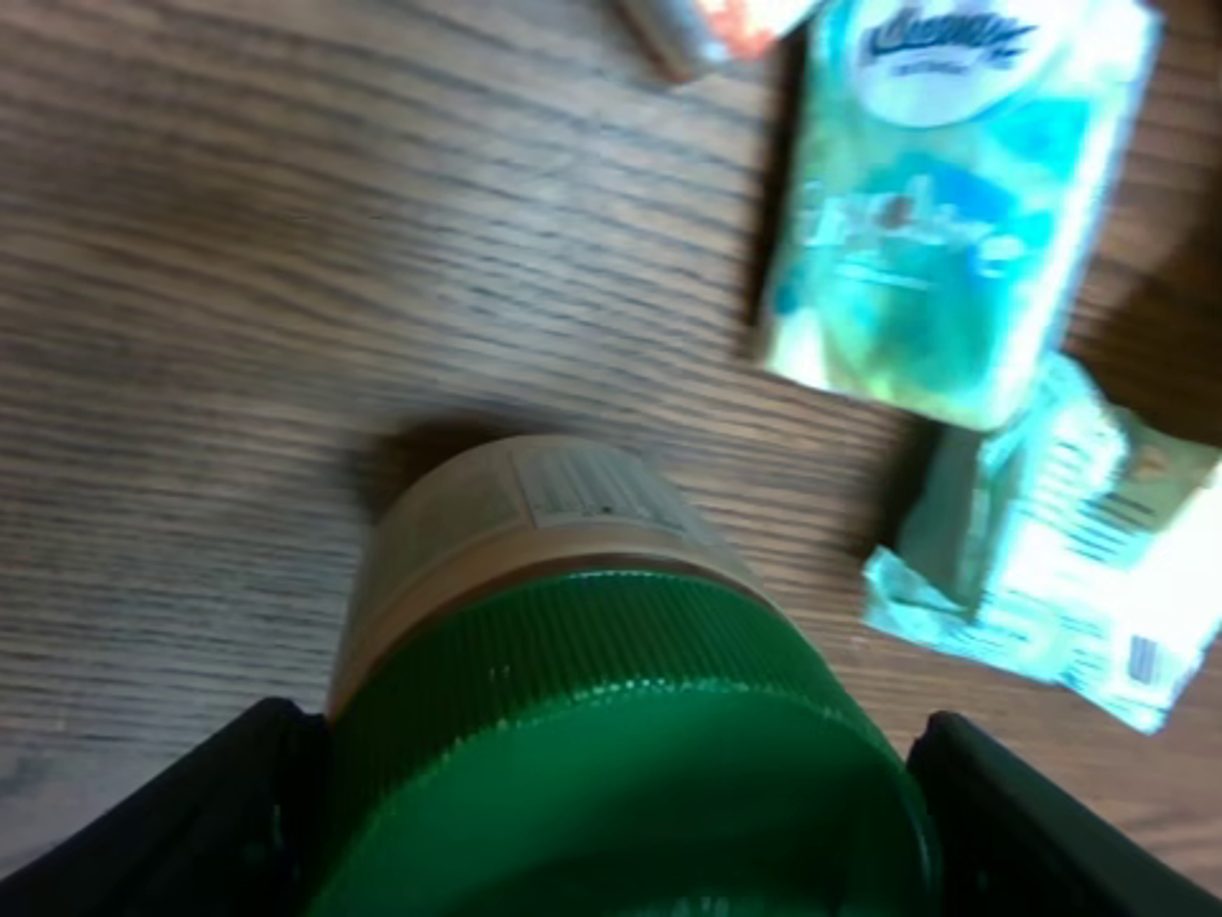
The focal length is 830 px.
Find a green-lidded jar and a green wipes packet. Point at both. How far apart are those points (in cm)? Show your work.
Green-lidded jar: at (609, 752), depth ≈ 7.2 cm
Green wipes packet: at (971, 92), depth ≈ 13.9 cm
Gap in the image plane ≈ 10.7 cm
Depth gap = 13.9 - 7.2 = 6.7 cm
Straight-line distance = √(gap in the image plane² + depth gap²) = √(10.7² + 6.7²) = 12.6 cm
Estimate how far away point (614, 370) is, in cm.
17.9
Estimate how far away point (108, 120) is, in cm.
14.5
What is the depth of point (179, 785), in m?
0.07
